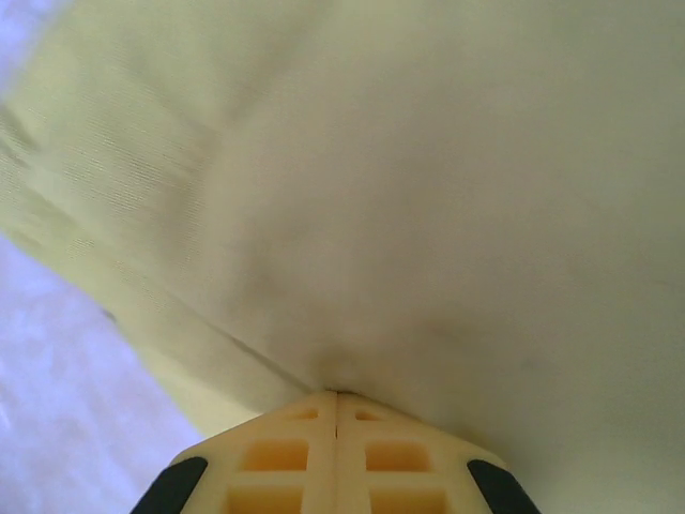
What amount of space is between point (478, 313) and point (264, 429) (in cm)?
6.0

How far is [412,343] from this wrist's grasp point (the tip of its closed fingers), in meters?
0.029

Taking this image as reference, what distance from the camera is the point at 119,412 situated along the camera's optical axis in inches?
6.02

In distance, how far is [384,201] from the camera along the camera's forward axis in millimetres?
109

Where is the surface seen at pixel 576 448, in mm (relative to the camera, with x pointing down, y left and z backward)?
(46, -59, -102)

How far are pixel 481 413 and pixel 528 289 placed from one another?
0.035m

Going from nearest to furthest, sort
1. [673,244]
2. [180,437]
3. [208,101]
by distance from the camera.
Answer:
[673,244]
[208,101]
[180,437]

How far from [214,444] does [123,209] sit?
94mm

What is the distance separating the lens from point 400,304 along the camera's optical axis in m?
0.111

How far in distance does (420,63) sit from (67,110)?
0.116 metres

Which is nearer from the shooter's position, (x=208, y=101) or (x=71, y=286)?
(x=208, y=101)

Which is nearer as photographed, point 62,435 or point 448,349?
point 448,349

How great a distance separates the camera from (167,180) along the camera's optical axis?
12.8 centimetres

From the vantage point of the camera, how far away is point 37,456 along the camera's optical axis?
0.170m

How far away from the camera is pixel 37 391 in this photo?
0.164 meters

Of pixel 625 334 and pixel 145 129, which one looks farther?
pixel 145 129

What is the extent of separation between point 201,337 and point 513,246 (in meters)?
0.094

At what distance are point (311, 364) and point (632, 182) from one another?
0.091 m

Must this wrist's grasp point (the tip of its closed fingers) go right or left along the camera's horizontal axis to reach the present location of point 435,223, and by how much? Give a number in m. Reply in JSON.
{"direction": "right", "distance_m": 0.024}

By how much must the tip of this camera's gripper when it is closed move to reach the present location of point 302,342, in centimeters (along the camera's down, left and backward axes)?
(-1.1, 1.0, -2.7)

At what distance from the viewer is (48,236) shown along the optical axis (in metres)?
0.148

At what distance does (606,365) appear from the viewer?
9.8 centimetres

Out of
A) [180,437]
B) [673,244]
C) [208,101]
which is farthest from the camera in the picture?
[180,437]

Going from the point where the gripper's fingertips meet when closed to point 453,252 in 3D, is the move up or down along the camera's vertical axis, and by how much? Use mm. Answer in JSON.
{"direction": "up", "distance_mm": 36}

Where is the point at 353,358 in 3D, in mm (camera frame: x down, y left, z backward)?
(27, -5, -117)

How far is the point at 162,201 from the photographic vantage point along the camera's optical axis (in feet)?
0.427

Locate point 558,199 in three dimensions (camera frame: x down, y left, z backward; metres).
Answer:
(-0.014, -0.051, -0.096)
